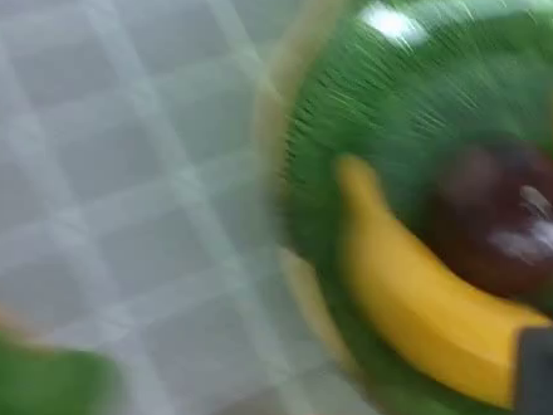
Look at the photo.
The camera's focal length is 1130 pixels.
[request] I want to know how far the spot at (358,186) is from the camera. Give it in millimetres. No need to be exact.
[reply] 433 millimeters
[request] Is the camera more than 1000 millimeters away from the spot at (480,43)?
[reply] no
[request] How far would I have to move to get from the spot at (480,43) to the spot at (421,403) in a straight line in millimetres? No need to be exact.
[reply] 157 millimeters
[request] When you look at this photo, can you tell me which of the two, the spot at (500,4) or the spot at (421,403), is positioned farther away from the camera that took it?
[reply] the spot at (500,4)
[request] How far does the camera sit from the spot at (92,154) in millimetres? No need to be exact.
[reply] 440 millimeters
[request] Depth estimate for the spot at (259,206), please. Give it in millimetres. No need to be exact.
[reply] 452 millimeters
